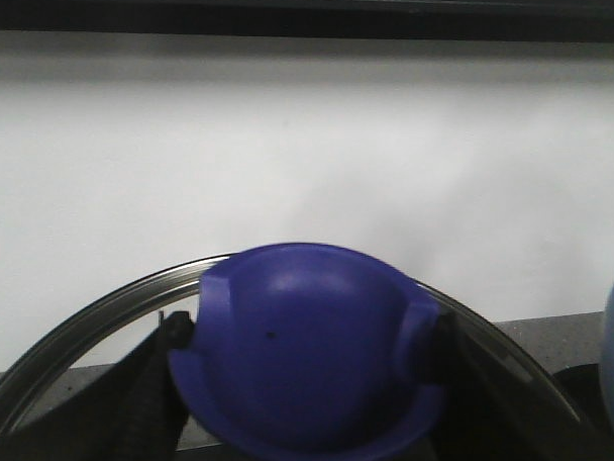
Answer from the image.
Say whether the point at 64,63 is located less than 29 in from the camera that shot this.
yes
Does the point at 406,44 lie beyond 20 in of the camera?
no
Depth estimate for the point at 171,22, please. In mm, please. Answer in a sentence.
In this image, the depth of the point at 171,22 is roughly 263 mm.
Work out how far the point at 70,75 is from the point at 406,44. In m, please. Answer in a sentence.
Measured in 3D, the distance from the point at 70,75 to the point at 406,44 is 0.233 m.
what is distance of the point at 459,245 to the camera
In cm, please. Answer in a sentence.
Measured from the camera, the point at 459,245 is 47.5 cm away.
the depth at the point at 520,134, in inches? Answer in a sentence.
The depth of the point at 520,134 is 16.6 in.
